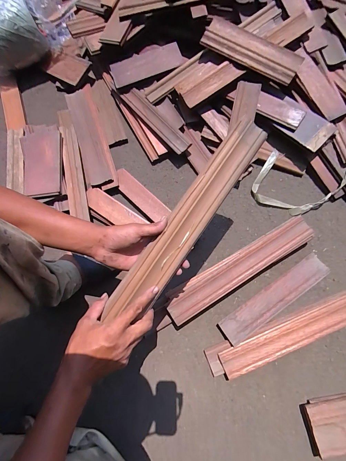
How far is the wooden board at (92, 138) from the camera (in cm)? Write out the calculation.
Opposite edges: (78, 90), (102, 184)
Physical size ≈ 29.2 cm
Size in pixels = √((102 - 78)² + (184 - 90)²) = 97 px
Focal length ≈ 240 px
Distance from the camera = focal length · physical size / size in pixels = 240 · 29.2 / 97 = 72.2 cm
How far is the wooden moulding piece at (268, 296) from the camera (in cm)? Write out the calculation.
Opposite edges: (225, 337), (323, 263)
Physical size ≈ 30.1 cm
Size in pixels = √((323 - 225)² + (337 - 263)²) = 123 px
Distance from the camera = focal length · physical size / size in pixels = 240 · 30.1 / 123 = 58.7 cm
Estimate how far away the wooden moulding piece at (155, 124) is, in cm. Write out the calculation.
Opposite edges: (128, 92), (186, 150)
Physical size ≈ 24.1 cm
Size in pixels = √((186 - 128)² + (150 - 92)²) = 82 px
Distance from the camera = focal length · physical size / size in pixels = 240 · 24.1 / 82 = 70.5 cm
